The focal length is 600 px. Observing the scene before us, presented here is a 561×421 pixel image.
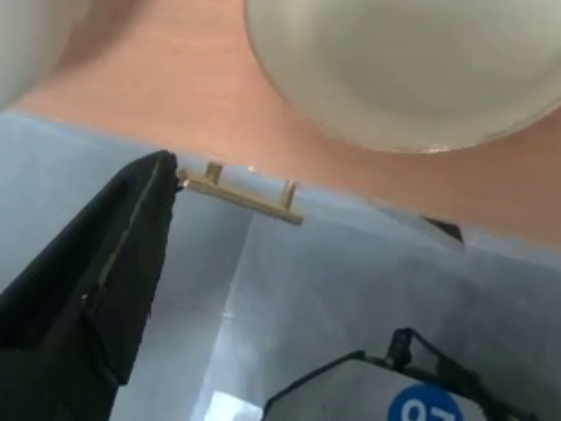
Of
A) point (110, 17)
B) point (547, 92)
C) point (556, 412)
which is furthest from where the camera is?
point (556, 412)

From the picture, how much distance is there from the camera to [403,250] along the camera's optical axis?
97.2cm

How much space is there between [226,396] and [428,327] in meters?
0.399

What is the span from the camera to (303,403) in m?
0.796

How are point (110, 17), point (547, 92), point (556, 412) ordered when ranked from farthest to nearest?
point (556, 412)
point (110, 17)
point (547, 92)

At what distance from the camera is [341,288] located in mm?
1013

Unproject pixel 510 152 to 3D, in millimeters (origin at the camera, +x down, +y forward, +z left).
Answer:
(-20, 191, -78)

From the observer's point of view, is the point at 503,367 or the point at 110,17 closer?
the point at 110,17

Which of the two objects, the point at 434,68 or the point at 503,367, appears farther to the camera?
the point at 503,367

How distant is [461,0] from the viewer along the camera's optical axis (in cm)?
21.0

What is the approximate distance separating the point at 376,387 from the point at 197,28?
586mm

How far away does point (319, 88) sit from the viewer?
0.218 meters

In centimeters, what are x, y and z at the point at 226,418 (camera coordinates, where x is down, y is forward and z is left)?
(36.7, 109.2, 9.0)

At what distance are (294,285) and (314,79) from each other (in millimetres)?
855

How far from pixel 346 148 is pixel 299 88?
2.8 centimetres

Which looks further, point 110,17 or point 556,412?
point 556,412

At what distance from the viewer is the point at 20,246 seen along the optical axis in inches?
25.74

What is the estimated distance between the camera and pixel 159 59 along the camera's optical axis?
272 mm

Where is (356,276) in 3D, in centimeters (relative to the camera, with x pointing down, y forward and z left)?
(11.0, 100.2, -13.0)

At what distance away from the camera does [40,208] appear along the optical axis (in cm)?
65.6

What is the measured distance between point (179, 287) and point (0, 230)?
406 mm

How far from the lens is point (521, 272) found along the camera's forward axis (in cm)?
87.9

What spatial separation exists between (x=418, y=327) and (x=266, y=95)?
775mm
